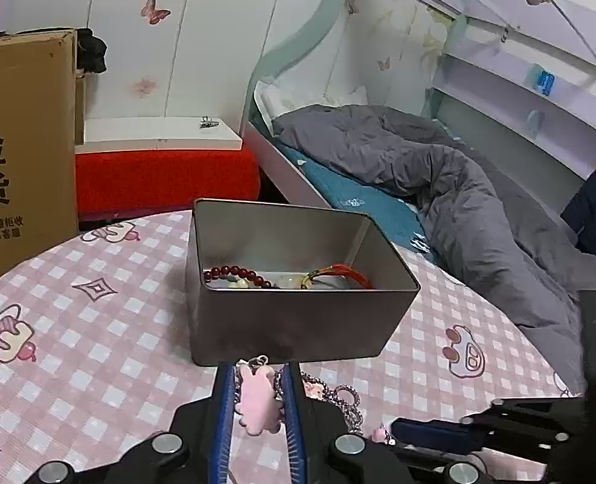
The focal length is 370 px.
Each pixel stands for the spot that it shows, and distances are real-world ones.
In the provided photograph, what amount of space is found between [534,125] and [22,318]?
79.90 inches

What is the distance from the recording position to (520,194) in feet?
4.219

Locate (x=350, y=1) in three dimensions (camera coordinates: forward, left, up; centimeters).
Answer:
(158.9, -29.3, 121.8)

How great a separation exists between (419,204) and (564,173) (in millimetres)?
894

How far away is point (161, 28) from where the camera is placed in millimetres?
1325

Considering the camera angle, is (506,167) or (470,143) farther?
(470,143)

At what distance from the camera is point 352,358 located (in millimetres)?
264

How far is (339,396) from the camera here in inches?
9.15

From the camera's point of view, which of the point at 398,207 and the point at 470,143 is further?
the point at 470,143

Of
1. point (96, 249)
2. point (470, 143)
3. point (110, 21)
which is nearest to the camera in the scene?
point (96, 249)

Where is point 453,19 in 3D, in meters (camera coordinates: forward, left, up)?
(1.863, -0.982, 1.386)

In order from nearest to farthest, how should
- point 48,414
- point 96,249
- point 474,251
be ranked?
point 48,414, point 96,249, point 474,251

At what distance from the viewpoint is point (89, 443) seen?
15.6cm

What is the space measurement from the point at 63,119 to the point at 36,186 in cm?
20.3

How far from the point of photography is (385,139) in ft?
4.763

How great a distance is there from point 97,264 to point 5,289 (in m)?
0.081

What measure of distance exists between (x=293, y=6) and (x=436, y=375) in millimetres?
1739

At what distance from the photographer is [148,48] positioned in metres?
1.355

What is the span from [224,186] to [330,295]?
4.519 ft

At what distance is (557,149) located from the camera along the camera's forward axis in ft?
4.842

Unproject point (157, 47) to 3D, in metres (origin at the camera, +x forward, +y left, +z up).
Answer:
(1.369, 0.573, 0.853)

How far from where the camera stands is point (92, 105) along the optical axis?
1373 mm

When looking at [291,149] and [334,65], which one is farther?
[334,65]
